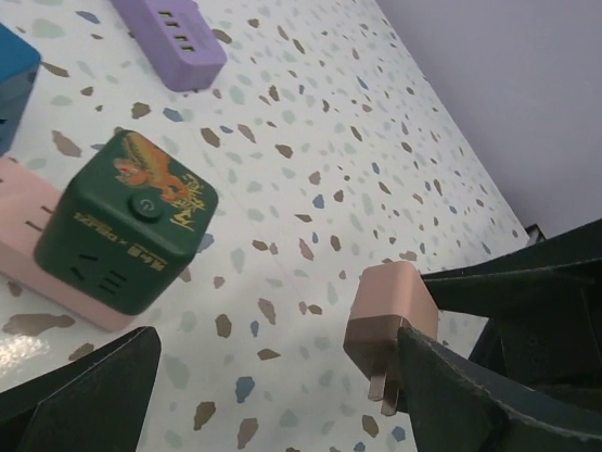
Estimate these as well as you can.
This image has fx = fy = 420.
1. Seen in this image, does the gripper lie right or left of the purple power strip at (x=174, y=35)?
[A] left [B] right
[B]
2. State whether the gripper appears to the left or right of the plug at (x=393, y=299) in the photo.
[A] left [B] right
[A]
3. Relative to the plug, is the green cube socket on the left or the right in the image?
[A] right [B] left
[B]
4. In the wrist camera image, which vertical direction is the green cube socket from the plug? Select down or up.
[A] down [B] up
[B]
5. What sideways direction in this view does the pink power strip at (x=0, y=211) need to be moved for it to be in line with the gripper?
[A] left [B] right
[B]
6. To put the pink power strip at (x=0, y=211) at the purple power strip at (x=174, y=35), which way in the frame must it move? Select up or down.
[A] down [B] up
[B]
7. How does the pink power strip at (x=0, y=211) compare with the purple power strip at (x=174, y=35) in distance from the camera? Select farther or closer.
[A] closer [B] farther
[A]
